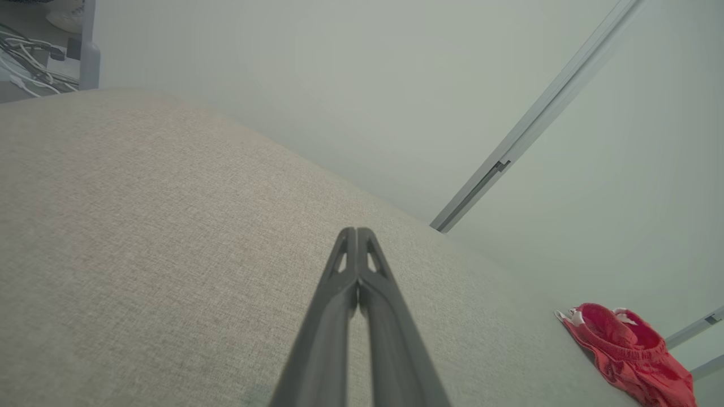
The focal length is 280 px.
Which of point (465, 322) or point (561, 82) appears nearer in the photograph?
point (465, 322)

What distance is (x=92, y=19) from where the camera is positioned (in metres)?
0.560

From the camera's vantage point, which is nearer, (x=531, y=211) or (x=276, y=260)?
(x=276, y=260)

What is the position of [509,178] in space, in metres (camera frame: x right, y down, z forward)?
(0.382, -0.048, 0.718)

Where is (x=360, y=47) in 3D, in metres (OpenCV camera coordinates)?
(-0.001, -0.314, 0.581)

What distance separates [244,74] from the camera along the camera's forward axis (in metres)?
0.615

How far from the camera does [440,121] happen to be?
0.649 metres

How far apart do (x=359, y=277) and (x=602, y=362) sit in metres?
0.483

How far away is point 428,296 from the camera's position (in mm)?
293

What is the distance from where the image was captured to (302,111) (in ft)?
2.135

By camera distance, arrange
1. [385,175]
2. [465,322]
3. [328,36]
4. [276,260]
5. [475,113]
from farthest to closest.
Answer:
1. [385,175]
2. [475,113]
3. [328,36]
4. [465,322]
5. [276,260]

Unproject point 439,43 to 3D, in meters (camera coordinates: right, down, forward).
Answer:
(0.161, -0.319, 0.571)

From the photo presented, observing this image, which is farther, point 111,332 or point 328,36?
point 328,36

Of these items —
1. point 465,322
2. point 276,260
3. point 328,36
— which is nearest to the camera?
point 276,260

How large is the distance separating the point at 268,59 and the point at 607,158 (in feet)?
2.736

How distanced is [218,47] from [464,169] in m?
0.631

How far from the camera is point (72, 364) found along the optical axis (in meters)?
0.123

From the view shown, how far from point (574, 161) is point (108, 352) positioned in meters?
0.870

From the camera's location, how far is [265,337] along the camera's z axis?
0.584ft

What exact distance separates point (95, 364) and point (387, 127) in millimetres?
618

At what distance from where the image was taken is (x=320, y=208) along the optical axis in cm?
32.7

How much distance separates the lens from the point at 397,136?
0.671 metres

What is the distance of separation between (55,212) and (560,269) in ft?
3.500
